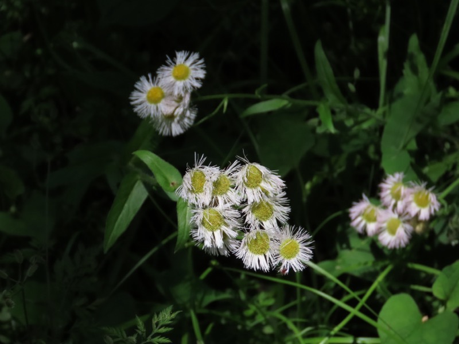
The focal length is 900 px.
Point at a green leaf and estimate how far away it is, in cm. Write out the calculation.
Location: (124, 208)
Edge pixels: (104, 252), (137, 177)
Apparent span = √((137 − 104)² + (252 − 177)²) = 82 px
True span ≈ 3.4 cm
Distance from the camera = focal length × true span / apparent span = 900 × 3.4 / 82 = 37.3 cm
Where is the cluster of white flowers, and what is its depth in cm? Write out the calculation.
Location: (244, 215)
Edge pixels: (187, 169), (304, 265)
Apparent span = √((304 − 187)² + (265 − 169)²) = 151 px
True span ≈ 5.7 cm
Distance from the camera = focal length × true span / apparent span = 900 × 5.7 / 151 = 34.0 cm
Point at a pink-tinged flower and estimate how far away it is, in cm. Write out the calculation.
Location: (365, 217)
Edge pixels: (362, 194), (371, 235)
Apparent span = √((371 − 362)² + (235 − 194)²) = 42 px
True span ≈ 1.9 cm
Distance from the camera = focal length × true span / apparent span = 900 × 1.9 / 42 = 40.7 cm
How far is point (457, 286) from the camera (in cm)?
38.5
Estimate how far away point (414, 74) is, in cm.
41.3
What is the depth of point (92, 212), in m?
0.454
